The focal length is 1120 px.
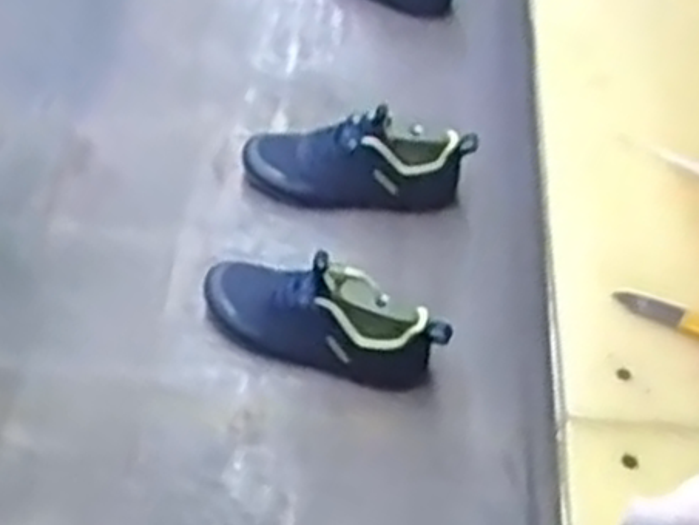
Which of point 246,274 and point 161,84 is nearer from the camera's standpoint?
point 246,274

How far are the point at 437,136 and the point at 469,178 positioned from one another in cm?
7.5

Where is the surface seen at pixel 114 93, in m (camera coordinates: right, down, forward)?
(-0.254, -0.183, 1.201)

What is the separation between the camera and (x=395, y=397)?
98.2cm

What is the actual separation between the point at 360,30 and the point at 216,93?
215 millimetres

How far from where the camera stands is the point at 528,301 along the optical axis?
107.0cm

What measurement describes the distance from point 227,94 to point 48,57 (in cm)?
20.2

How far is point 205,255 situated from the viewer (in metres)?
1.068

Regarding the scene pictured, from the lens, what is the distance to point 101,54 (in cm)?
121.9

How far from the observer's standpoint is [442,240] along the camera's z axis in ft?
3.660

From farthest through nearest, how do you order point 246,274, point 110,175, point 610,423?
point 110,175 → point 246,274 → point 610,423

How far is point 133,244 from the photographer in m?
1.082

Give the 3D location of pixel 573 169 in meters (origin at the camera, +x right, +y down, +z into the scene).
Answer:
(0.227, -0.095, 1.152)

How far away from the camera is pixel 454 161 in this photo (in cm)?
115.1

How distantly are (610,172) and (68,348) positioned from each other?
0.573 meters

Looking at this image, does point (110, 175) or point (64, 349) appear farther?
point (110, 175)

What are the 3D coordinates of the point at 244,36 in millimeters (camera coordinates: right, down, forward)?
(-124, -266, 1317)

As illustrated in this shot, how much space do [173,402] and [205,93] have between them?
0.418m

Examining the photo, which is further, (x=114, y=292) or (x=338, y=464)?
(x=114, y=292)

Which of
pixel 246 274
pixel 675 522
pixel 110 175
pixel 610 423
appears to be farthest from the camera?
pixel 110 175

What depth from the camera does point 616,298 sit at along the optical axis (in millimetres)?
990

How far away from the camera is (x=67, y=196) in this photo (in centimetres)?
111.1

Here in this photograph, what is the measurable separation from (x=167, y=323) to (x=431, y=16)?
0.595 meters
